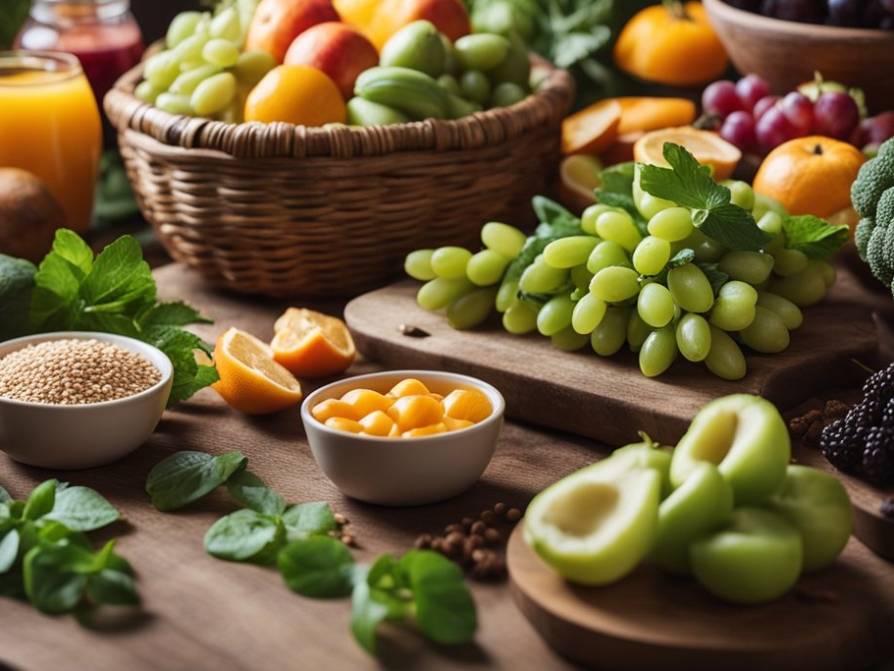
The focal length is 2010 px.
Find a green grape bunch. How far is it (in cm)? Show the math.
Position in the image: (645, 269)
Endpoints: (412, 277), (831, 266)
Apparent size = sqrt((831 - 412)^2 + (277 - 266)^2) = 419 px
True size: about 24.6 cm
Distance from the camera = focal length * true size / apparent size = 2010 * 24.6 / 419 = 118.0 cm
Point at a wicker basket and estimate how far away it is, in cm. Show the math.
Position in the image: (330, 187)
Endpoints: (140, 201), (555, 169)
Apparent size = sqrt((555 - 140)^2 + (201 - 169)^2) = 416 px
True size: about 27.1 cm
Distance from the camera = focal length * true size / apparent size = 2010 * 27.1 / 416 = 130.9 cm
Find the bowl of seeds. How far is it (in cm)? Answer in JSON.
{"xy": [70, 396], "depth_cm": 109.5}
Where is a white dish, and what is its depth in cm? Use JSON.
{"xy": [70, 421], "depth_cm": 108.5}
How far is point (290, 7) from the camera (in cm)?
138.9
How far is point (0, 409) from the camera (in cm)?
108.7
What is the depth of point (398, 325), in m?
1.254
